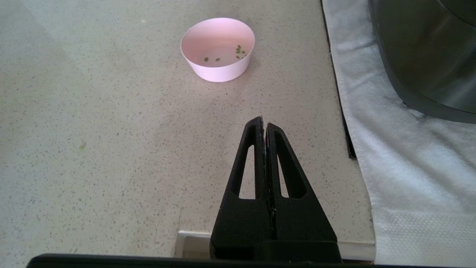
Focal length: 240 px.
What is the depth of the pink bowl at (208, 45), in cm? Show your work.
Actual span ≈ 12.4 cm
Endpoints: (182, 37), (250, 59)
Span in the image = √((250 − 182)² + (59 − 37)²) = 71 px
Distance = focal length × actual span / span in the image = 240 × 12.4 / 71 = 41.9 cm
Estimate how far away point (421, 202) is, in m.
0.29
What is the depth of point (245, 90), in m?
0.41
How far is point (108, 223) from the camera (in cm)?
30.4
